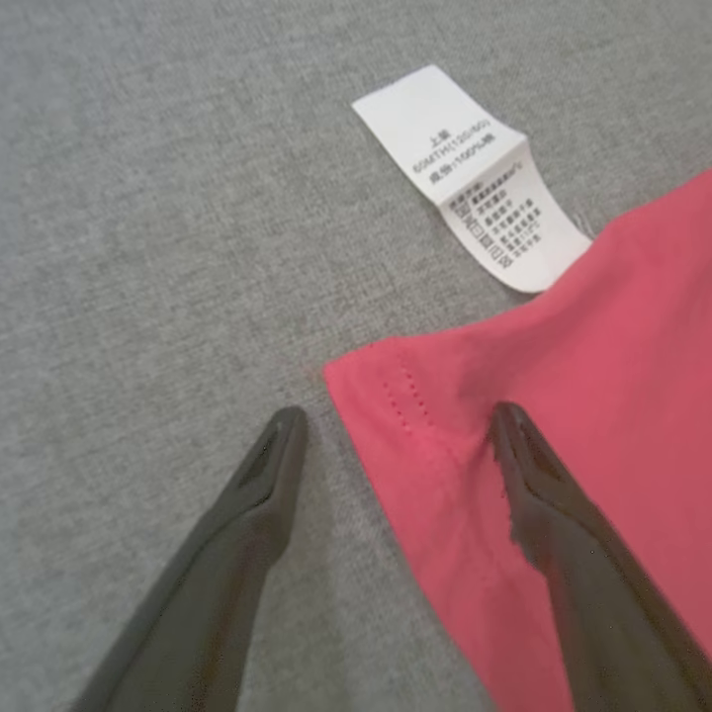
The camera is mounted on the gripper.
Question: Longest side of the label — how long?
(A) 233 mm (B) 60 mm (C) 119 mm
Answer: B

Question: What is the distance between the camera and the label?
(A) 59 mm (B) 113 mm
Answer: B

